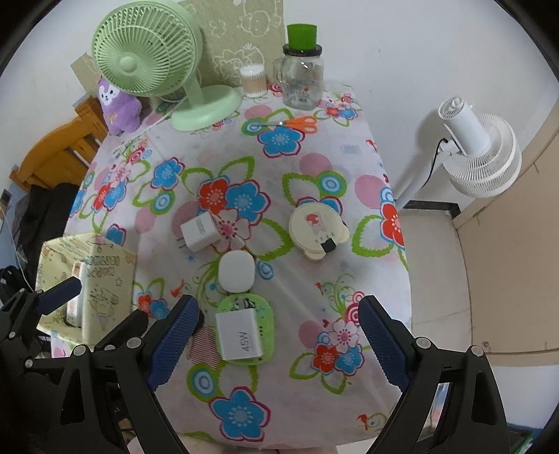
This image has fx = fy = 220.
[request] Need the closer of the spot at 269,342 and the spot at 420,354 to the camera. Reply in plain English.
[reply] Weighing the spot at 269,342 against the spot at 420,354 for camera distance, the nearer is the spot at 420,354.
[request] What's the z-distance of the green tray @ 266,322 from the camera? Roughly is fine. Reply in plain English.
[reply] The camera depth at the green tray @ 266,322 is 25 centimeters.
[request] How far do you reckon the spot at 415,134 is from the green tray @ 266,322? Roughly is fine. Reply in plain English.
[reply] Measured in 3D, the distance from the spot at 415,134 to the green tray @ 266,322 is 75 centimeters.
